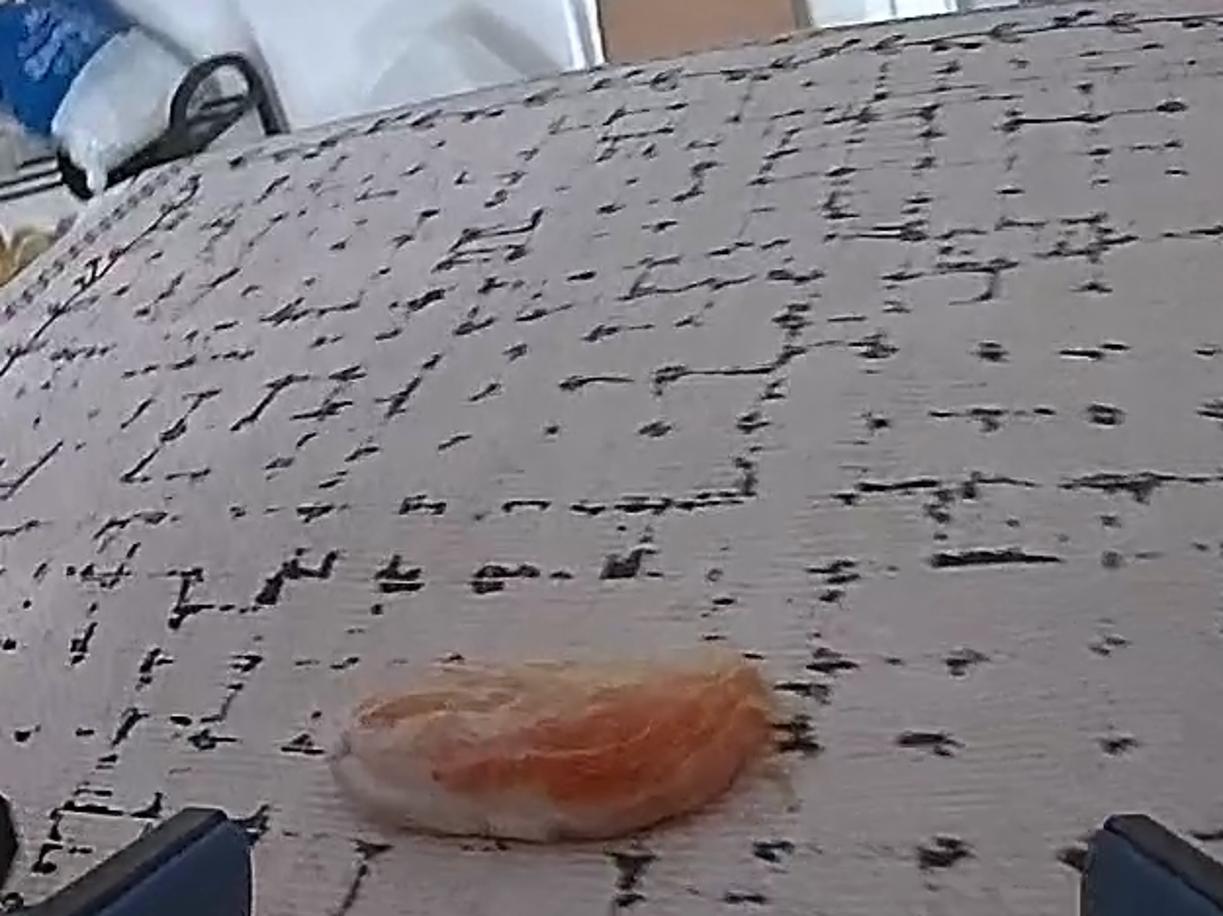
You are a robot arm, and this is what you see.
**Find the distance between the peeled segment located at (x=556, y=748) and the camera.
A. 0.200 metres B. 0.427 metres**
A

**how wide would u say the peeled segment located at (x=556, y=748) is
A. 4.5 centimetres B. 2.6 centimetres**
B

